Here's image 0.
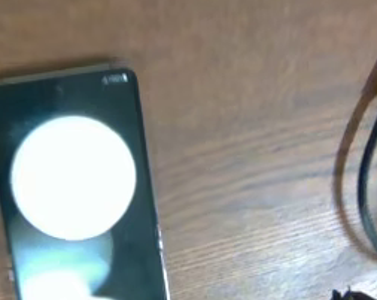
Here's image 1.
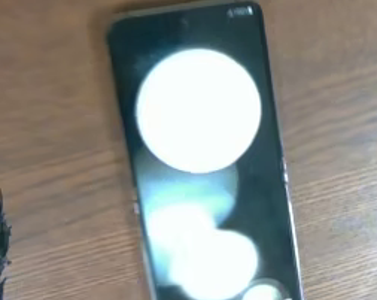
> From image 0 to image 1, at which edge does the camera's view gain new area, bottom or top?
Bottom
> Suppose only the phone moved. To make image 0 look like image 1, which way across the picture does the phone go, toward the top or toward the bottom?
Toward the top
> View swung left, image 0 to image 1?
Yes
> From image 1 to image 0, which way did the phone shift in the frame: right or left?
Left
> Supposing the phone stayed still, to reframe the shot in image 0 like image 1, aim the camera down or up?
Down
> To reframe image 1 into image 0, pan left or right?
Right
